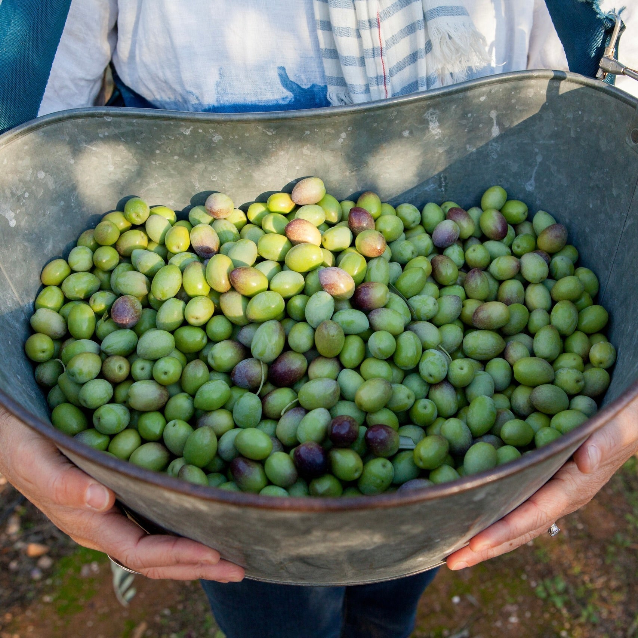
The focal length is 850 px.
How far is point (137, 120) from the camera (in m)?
0.500
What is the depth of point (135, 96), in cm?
56.4
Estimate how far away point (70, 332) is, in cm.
49.7
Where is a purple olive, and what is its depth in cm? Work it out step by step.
Pixel: (287, 369)
Opposite edges: (270, 382), (304, 356)
Size in the image = sqrt((304 - 270)^2 + (382 - 356)^2) = 43 px
Actual size: about 2.4 cm
Distance = focal length * actual size / size in the image = 850 * 2.4 / 43 = 47.4 cm
